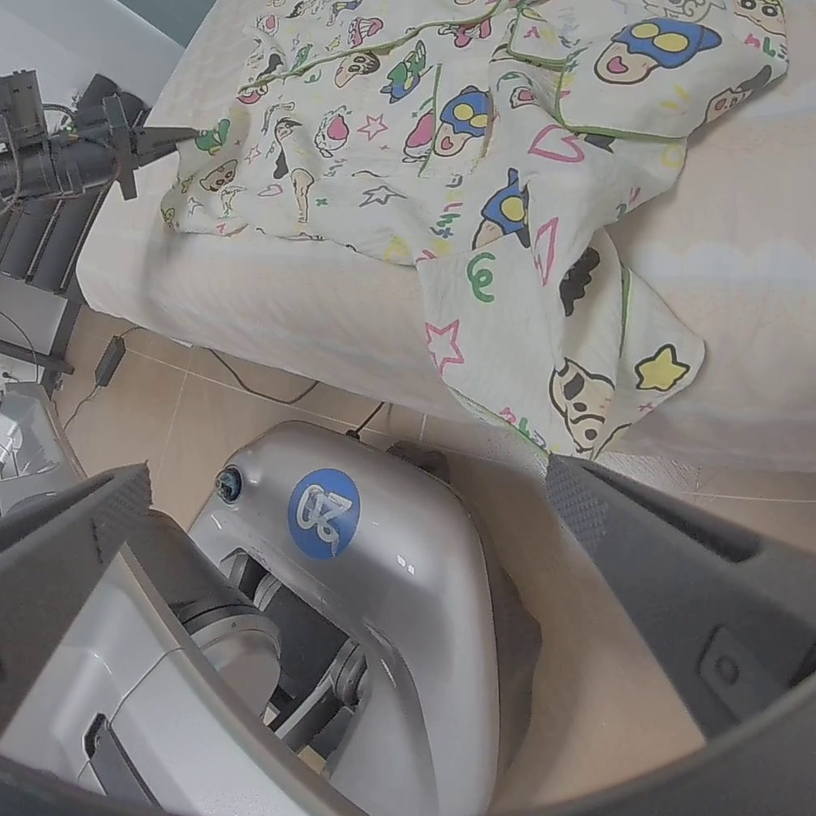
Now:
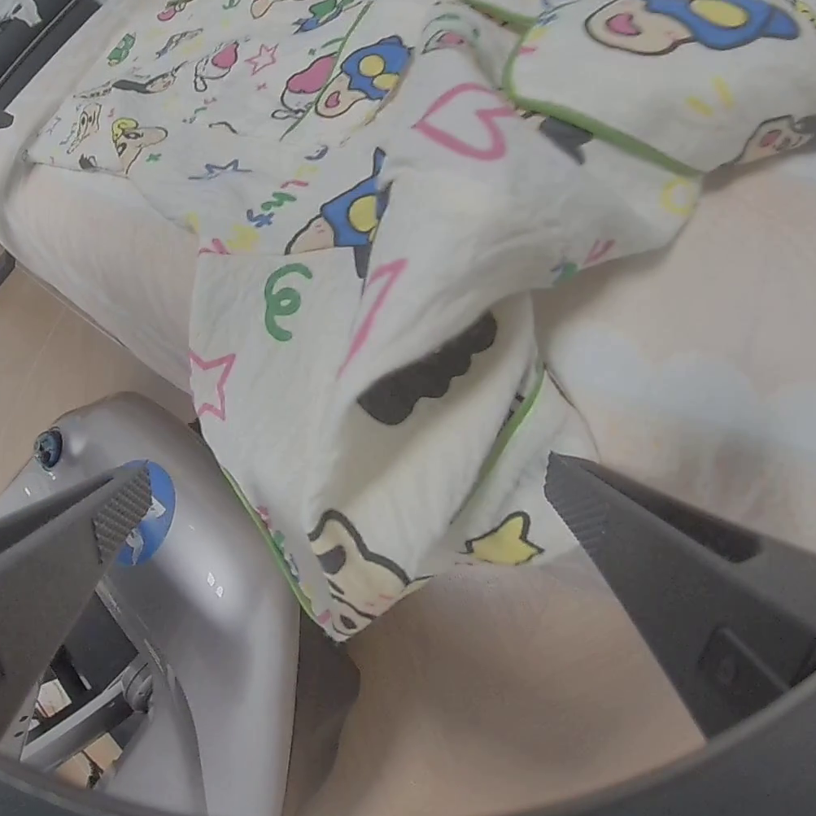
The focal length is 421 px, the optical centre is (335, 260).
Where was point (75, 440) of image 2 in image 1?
[251, 472]
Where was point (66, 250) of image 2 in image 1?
[238, 305]
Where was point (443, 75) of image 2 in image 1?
[533, 121]
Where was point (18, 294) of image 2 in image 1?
[134, 375]
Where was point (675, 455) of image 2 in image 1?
[712, 302]
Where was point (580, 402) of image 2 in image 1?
[654, 285]
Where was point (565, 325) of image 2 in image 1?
[631, 244]
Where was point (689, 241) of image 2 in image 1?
[688, 179]
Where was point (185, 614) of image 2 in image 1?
[386, 594]
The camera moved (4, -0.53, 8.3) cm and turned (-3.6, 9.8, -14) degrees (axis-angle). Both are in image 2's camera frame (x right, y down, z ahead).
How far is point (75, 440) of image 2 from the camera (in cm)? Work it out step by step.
In image 1: (251, 472)
Lens distortion: too large to triangulate
Estimated depth ~ 39.6 cm
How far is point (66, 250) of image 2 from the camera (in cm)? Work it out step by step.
In image 1: (238, 305)
Lens distortion: too large to triangulate
Estimated depth ~ 27.3 cm
